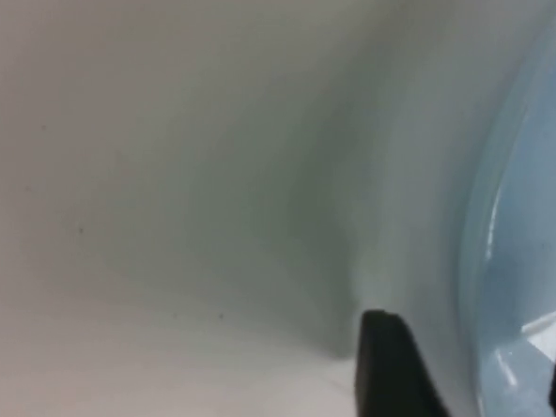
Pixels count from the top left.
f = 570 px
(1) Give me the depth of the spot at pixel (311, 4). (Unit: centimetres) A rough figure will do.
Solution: 12
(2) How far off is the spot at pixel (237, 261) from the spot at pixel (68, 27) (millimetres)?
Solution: 58
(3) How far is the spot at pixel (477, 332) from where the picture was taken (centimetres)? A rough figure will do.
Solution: 14
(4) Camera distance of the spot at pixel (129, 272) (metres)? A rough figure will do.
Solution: 0.12
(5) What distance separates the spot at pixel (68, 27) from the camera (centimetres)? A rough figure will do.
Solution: 11
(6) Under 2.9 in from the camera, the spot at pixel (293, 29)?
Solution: no
